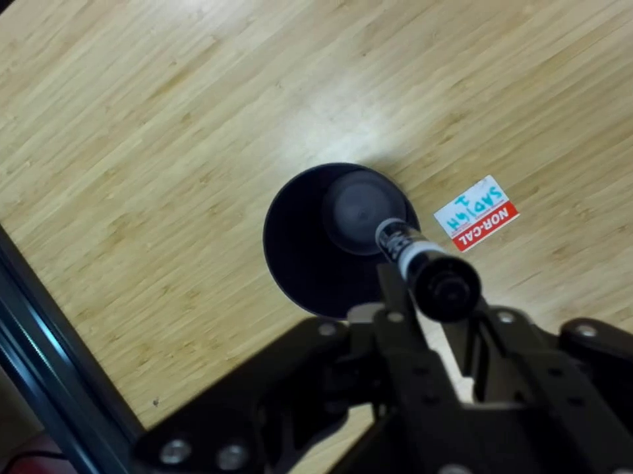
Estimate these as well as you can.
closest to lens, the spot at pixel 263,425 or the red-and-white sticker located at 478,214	the spot at pixel 263,425
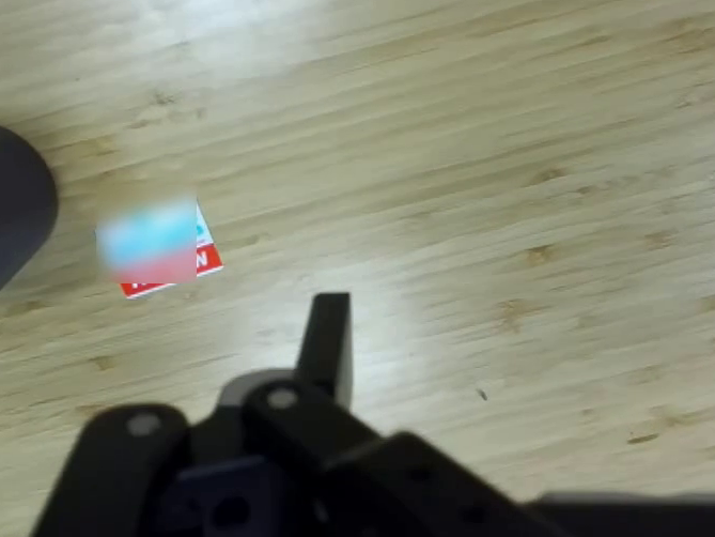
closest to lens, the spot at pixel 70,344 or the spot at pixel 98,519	the spot at pixel 98,519
